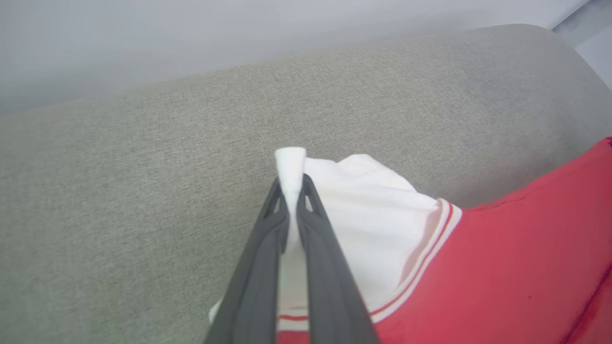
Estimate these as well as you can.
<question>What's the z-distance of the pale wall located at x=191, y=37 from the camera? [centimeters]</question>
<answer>33.3</answer>
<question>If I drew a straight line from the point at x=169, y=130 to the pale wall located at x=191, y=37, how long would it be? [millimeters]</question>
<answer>202</answer>
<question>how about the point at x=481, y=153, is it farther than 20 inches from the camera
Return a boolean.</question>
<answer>False</answer>
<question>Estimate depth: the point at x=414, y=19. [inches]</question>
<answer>18.6</answer>
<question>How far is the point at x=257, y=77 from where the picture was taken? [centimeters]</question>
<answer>25.0</answer>
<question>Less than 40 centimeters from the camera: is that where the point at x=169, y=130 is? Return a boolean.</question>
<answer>True</answer>
